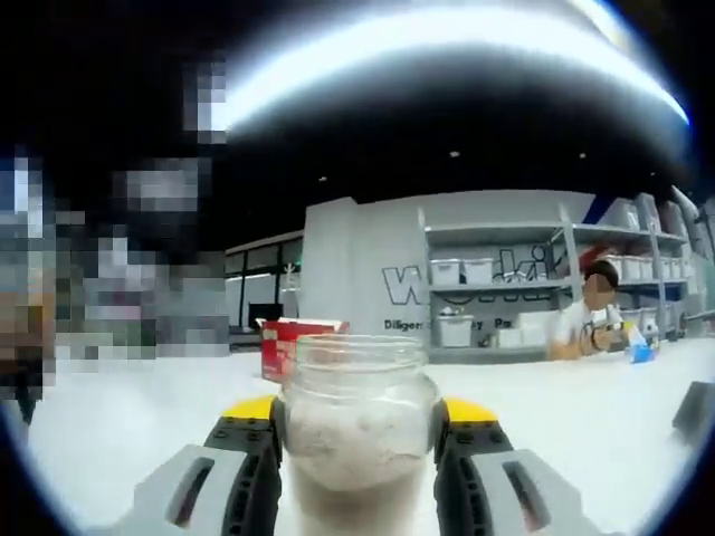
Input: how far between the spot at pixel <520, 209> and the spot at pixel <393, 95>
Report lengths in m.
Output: 1.966
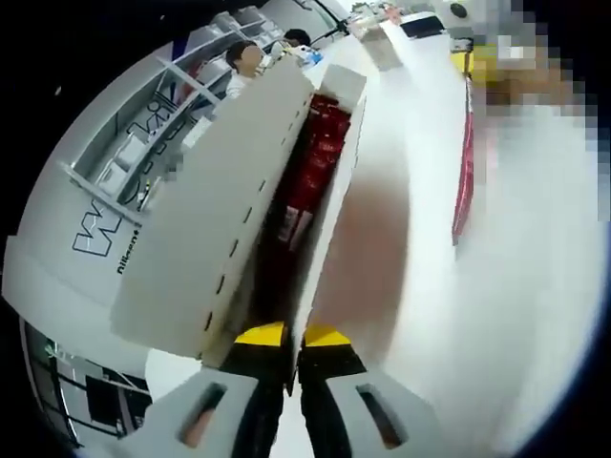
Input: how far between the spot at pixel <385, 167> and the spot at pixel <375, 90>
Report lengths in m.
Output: 0.233
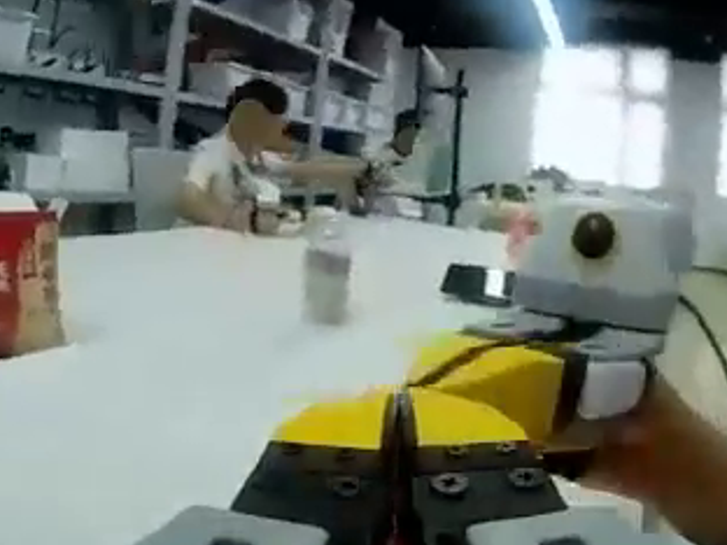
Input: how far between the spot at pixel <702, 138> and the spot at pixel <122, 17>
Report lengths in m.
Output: 5.116
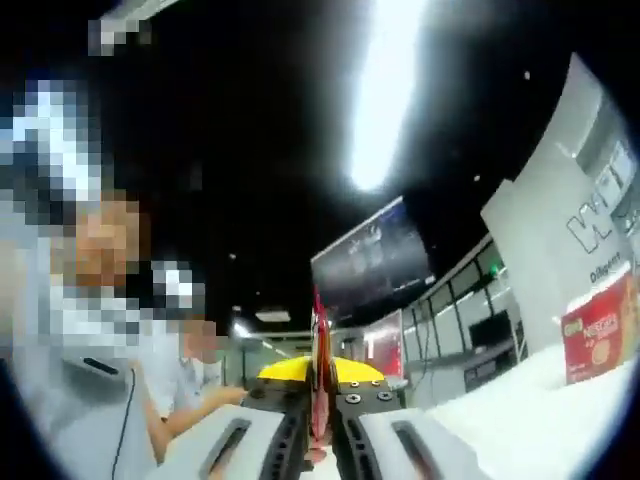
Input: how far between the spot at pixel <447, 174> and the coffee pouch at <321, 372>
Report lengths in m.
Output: 2.529
